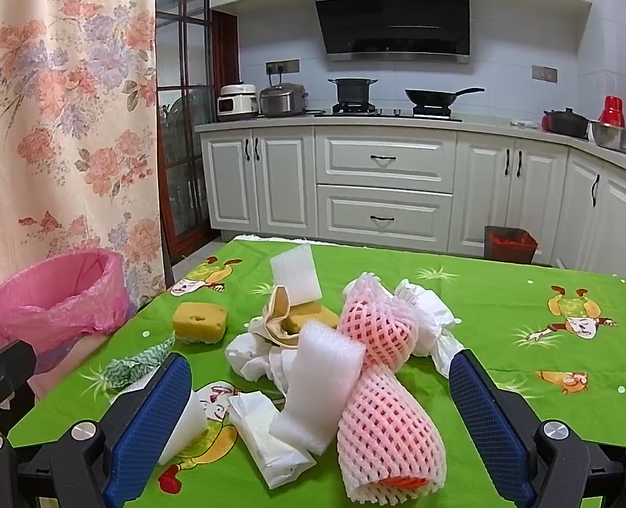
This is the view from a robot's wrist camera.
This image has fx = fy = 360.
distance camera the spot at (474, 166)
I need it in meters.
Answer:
approximately 1.61 m
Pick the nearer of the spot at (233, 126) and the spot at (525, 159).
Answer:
the spot at (525, 159)
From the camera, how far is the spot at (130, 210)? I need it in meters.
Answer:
approximately 0.81 m
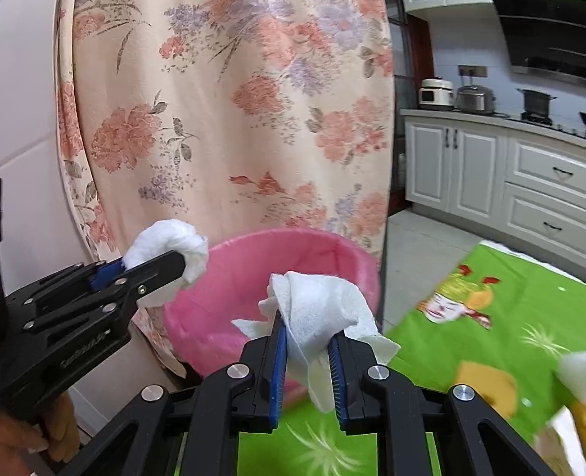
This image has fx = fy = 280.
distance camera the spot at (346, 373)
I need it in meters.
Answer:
approximately 0.08 m
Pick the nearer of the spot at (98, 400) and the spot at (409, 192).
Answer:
the spot at (98, 400)
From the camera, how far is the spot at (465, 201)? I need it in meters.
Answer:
approximately 1.56 m
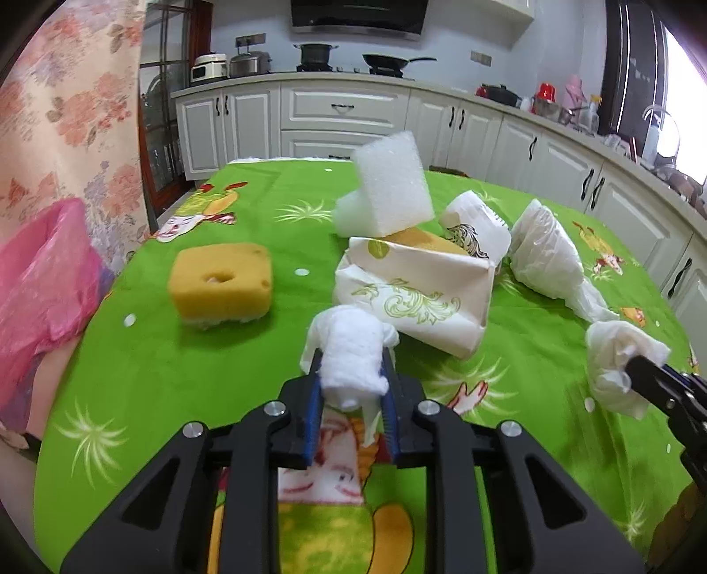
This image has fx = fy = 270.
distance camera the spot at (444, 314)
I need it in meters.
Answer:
approximately 0.13 m
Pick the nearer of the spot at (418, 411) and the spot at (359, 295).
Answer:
the spot at (418, 411)
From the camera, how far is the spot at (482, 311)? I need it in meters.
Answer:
approximately 0.13 m
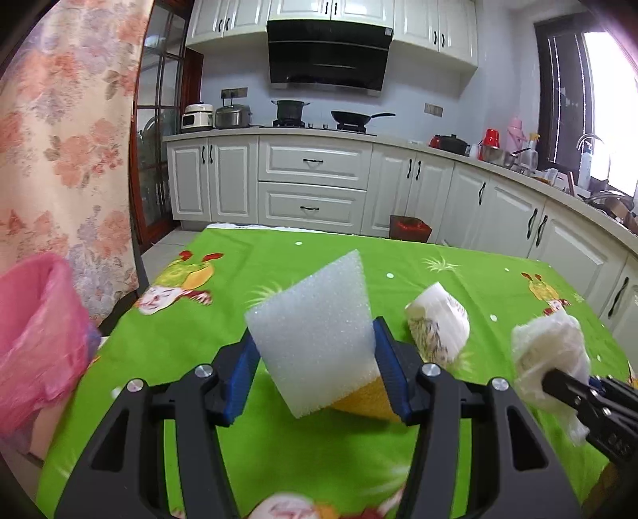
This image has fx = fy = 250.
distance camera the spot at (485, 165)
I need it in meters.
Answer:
approximately 1.01 m
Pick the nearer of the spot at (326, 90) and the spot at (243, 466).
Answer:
the spot at (243, 466)
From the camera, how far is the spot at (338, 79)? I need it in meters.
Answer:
approximately 1.54 m
